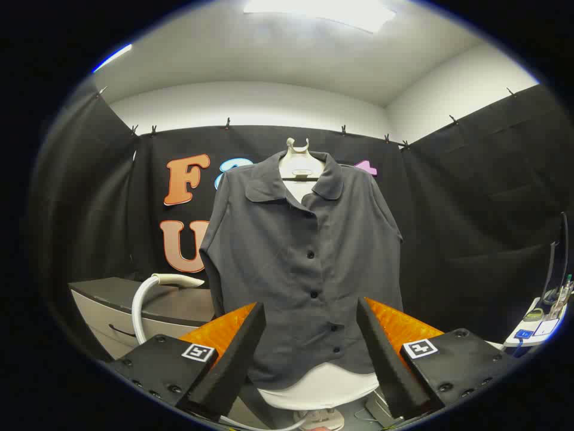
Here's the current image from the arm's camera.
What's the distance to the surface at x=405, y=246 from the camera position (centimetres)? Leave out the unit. 107.0
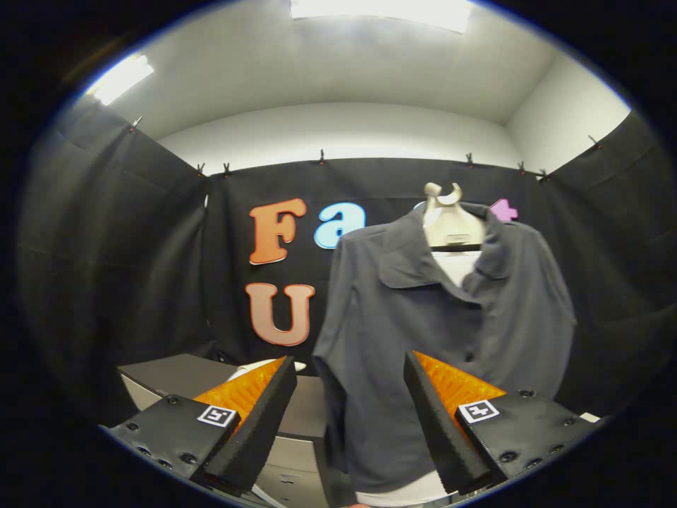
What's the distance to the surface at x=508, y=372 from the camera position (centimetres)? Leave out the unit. 24.5
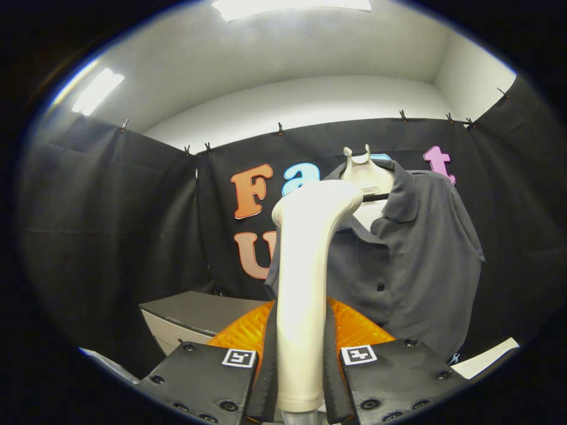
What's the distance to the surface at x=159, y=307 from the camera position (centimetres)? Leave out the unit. 51.3
